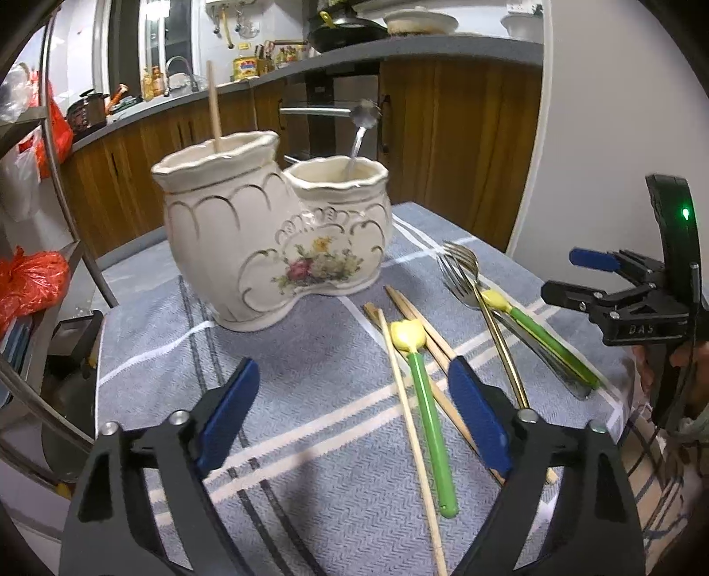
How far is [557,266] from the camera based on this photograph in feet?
0.920

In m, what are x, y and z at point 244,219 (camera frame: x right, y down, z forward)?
(-0.059, -0.039, 0.139)

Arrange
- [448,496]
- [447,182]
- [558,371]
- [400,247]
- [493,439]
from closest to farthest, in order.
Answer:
[493,439] < [448,496] < [558,371] < [400,247] < [447,182]

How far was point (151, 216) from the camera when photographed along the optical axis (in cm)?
119.3

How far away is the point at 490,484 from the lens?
11.0 centimetres

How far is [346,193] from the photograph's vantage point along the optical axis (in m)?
0.169

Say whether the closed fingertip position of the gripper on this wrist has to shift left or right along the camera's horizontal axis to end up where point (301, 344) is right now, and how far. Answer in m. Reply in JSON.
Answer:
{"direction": "left", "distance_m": 0.036}

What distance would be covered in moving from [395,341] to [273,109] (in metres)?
1.266

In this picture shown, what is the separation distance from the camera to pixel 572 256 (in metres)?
0.211

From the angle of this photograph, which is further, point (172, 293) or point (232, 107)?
point (232, 107)

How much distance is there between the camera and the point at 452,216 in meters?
0.529

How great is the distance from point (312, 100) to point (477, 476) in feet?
3.299

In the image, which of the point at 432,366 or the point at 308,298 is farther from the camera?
the point at 308,298

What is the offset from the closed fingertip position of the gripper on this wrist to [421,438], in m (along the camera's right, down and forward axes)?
(0.041, 0.051, 0.007)

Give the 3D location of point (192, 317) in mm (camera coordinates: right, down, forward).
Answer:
(-138, 22, 207)

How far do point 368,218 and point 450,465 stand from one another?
6.55 inches

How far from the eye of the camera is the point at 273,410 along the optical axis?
0.500 ft

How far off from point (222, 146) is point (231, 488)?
0.226 meters

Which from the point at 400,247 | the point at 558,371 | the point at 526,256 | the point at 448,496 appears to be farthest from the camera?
the point at 526,256

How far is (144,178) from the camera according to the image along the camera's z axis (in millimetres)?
1049

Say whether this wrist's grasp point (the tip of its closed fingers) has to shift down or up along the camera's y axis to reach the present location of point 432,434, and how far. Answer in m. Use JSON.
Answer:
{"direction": "down", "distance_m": 0.047}

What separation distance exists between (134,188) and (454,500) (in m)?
1.670

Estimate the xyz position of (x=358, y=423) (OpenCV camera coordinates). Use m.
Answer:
(0.004, 0.078, 0.147)

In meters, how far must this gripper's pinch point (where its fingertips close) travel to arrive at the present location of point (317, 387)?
0.049

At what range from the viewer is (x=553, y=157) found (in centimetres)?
22.4

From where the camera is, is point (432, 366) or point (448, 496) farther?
point (432, 366)

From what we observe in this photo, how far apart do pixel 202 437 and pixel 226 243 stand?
10.8 cm
